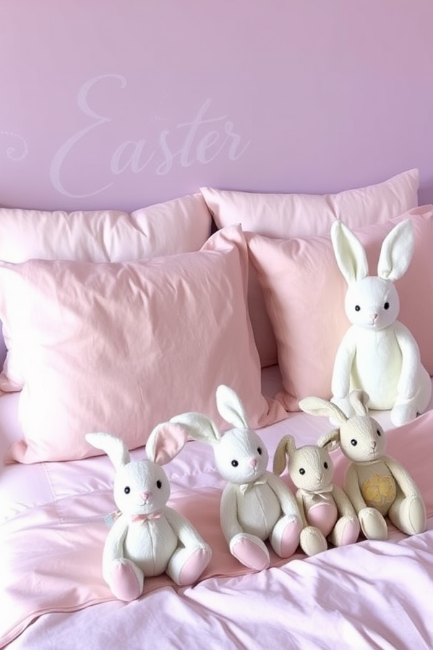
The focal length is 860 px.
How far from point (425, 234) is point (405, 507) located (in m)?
0.86

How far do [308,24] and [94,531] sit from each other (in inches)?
53.8

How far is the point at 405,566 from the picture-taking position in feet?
4.56

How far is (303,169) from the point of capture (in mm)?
2270

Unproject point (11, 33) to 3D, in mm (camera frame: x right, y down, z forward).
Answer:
(-456, -647, 1917)

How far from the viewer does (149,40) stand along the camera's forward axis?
2.02 meters

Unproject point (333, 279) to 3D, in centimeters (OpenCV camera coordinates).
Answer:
(28, -11, 201)

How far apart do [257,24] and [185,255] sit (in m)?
0.63

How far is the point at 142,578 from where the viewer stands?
140cm

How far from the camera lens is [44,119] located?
2.00 m

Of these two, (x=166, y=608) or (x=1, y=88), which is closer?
(x=166, y=608)

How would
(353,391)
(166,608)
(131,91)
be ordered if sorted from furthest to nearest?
(131,91)
(353,391)
(166,608)

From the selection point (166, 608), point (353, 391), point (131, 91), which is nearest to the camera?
point (166, 608)

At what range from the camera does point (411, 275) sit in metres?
2.10

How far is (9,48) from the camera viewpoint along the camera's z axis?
6.31 ft

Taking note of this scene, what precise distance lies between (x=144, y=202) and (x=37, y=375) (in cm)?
58

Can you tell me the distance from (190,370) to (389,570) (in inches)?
24.9

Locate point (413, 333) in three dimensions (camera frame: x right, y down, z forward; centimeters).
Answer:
(48, 2, 209)

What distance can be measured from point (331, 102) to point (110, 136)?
60 cm

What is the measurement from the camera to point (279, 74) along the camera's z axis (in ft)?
7.12

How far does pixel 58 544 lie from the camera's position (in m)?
1.51

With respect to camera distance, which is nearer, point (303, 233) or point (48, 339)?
point (48, 339)

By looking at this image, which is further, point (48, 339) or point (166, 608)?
point (48, 339)
